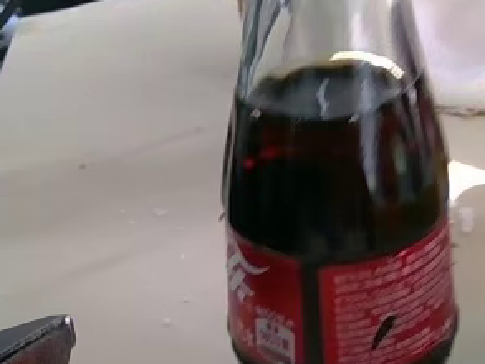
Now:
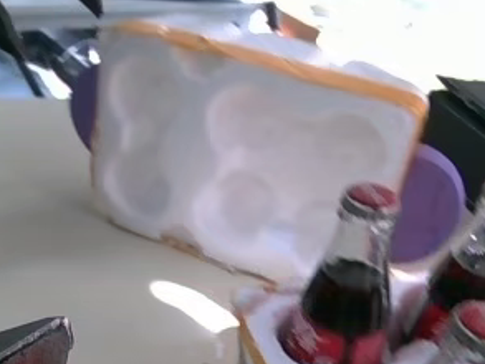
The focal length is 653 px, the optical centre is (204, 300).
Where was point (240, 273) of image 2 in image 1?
[480, 116]
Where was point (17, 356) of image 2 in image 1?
on the gripper
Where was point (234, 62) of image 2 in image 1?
out of view
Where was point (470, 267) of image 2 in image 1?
out of view
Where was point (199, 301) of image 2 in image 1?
hidden
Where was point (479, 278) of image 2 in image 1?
out of view
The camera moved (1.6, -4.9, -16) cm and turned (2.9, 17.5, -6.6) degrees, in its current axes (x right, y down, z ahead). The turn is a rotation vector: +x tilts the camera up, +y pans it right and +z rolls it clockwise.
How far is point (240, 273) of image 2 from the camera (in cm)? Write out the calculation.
In image 1: (480, 116)
Lens distortion: small
Without the rotation = (480, 116) rotated by (-2.9, -17.5, 6.6) degrees = (280, 183)
Shift in y = 183 - 273 = -90 px
Pixels from centre = 183 - 300 = -117 px
Depth = (focal length × move down - pixels from centre × move ahead) / shift = (653 × (-4.9) - (-117) × (-16)) / (-90) = (-3199.7 - 1872) / (-90) = -5071.7 / (-90) = 56.4 cm
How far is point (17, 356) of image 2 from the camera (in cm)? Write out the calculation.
In image 1: it moves with the camera, so can't triangulate
Depth ≈ 8.0 cm
